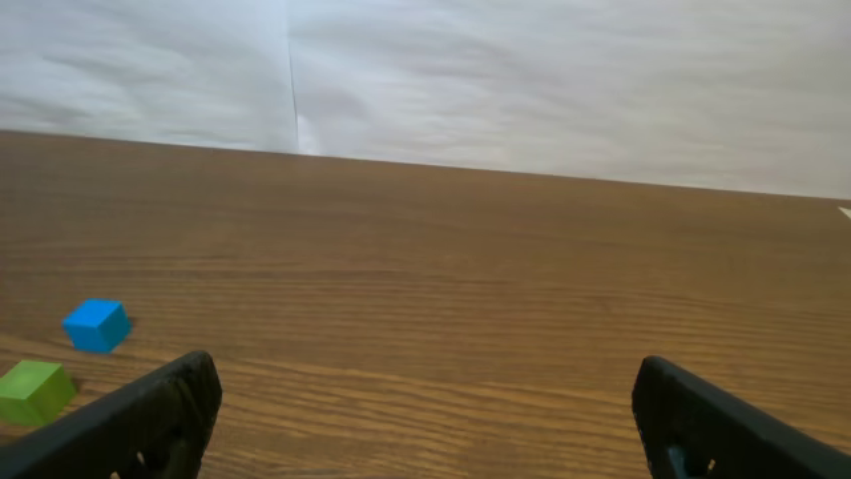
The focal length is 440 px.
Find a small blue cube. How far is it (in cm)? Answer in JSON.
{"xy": [96, 325], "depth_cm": 30.5}
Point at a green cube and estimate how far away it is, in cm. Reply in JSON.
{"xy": [36, 387], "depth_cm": 25.6}
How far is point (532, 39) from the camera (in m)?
0.534
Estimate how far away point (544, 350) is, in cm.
33.8
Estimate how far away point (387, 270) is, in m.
0.416
